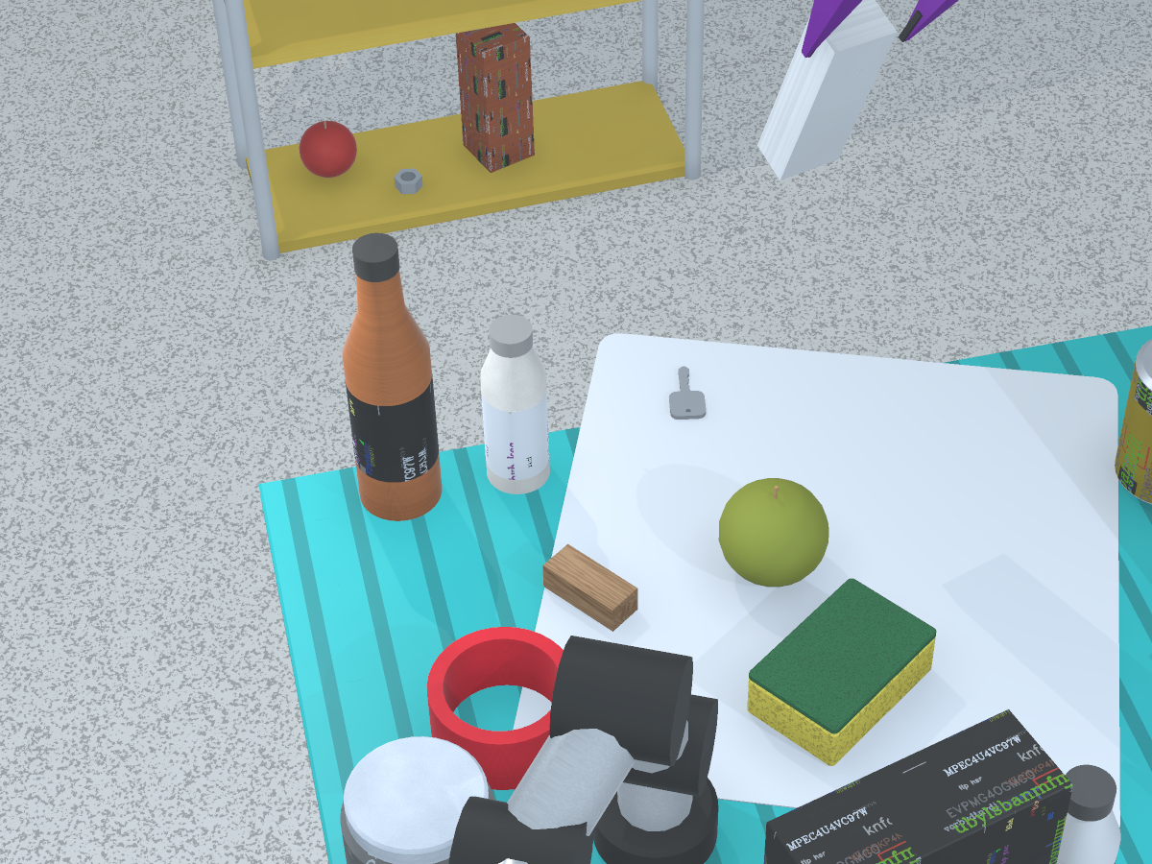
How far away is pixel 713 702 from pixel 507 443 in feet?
1.082

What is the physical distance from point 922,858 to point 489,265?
1872 millimetres

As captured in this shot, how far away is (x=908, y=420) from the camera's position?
1.737 m

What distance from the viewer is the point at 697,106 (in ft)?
9.989

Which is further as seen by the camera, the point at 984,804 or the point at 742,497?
the point at 742,497

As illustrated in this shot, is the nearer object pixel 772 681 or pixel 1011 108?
pixel 772 681

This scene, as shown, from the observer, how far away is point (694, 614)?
1.607 metres

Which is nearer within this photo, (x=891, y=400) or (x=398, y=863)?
(x=398, y=863)

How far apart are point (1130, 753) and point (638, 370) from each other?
481mm

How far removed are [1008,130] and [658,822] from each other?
6.408 ft

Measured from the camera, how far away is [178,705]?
99.04 inches

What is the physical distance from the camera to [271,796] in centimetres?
242.8

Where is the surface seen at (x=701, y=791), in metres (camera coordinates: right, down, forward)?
(0.075, 0.215, 1.403)

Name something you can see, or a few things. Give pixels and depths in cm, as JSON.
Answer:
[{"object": "jar", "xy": [408, 802], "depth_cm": 131.5}, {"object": "block", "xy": [826, 93], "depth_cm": 147.9}]

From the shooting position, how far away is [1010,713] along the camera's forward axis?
4.210ft

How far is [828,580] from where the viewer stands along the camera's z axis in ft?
5.337

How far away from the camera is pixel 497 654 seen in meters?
1.543

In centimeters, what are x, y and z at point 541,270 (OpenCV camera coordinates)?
(-4.4, -20.8, 300.6)
